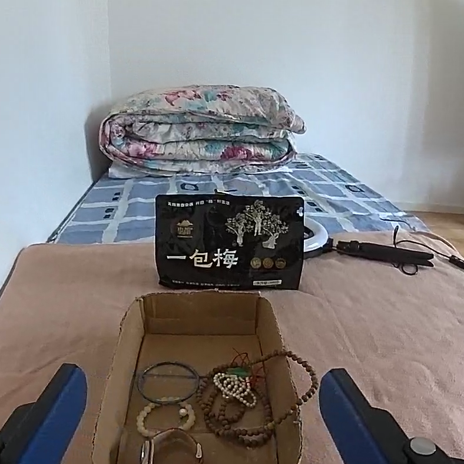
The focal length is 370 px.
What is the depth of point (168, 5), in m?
1.362
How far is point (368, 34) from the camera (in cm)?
143.6
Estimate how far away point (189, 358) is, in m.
0.448
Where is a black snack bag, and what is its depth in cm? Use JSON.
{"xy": [212, 239], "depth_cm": 57.4}
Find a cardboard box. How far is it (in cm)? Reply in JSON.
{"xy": [199, 330], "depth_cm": 48.5}
